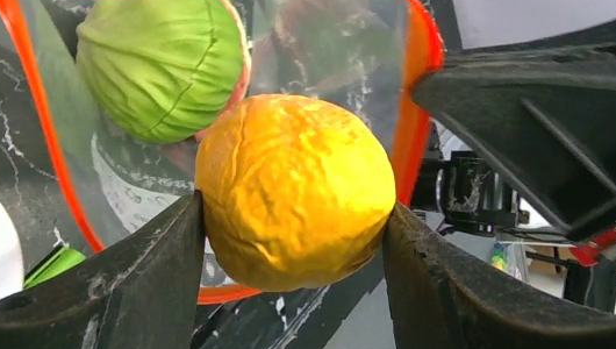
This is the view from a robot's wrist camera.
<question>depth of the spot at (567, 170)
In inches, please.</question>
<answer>7</answer>
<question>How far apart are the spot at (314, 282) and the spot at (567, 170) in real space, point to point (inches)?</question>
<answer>4</answer>
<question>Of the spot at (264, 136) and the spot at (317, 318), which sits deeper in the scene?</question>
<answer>spot at (317, 318)</answer>
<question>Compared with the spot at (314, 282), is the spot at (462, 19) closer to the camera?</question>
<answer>No</answer>
